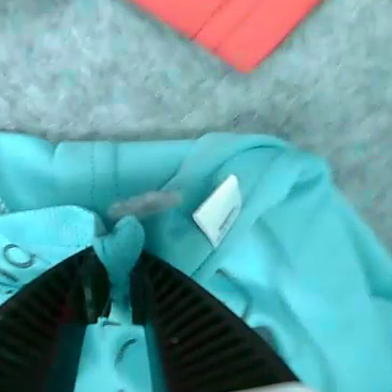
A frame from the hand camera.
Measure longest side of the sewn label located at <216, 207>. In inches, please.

0.6 inches.

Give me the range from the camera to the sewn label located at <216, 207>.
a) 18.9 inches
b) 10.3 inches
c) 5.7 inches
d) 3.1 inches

c) 5.7 inches

